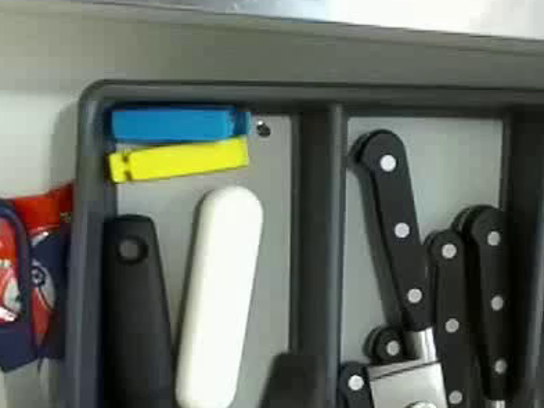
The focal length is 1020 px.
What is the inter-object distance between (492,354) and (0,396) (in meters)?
0.24

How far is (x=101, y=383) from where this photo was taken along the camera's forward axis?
482 millimetres

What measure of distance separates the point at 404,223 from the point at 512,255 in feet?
0.20

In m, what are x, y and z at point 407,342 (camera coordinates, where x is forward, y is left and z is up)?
(0.502, -0.068, -0.070)

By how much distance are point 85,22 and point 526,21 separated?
0.721 ft

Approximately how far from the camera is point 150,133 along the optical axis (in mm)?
466

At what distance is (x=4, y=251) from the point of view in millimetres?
492

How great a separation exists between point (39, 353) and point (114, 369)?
41 mm

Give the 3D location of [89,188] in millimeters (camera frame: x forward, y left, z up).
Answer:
(463, 79, 6)

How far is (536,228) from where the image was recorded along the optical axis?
0.49m

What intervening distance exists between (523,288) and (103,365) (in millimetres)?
207

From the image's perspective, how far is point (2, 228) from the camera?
492 mm

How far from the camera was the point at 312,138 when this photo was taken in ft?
1.58

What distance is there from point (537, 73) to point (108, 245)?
222 millimetres

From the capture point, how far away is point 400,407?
505mm

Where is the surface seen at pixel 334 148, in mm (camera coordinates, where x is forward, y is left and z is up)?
(466, -29, 25)

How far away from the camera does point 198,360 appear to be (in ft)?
1.58

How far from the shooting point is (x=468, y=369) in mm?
511
